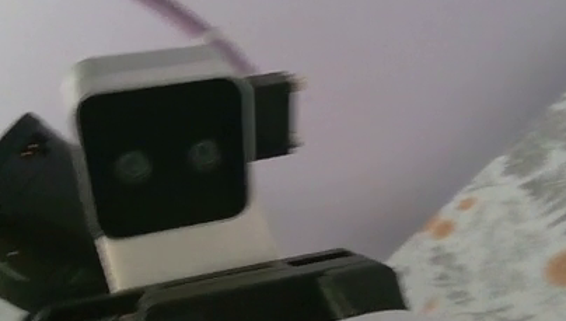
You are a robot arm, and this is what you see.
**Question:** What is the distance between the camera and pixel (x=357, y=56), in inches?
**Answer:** 27.4 in or so.

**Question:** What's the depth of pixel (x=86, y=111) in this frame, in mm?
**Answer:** Roughly 137 mm.

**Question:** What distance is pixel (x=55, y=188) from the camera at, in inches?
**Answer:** Depth: 8.6 in.

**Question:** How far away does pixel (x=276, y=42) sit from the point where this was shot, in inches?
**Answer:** 26.6 in, roughly.

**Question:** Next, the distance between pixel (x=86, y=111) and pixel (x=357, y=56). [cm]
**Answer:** I get 58.3 cm.

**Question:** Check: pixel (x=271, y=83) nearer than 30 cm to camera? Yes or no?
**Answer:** yes

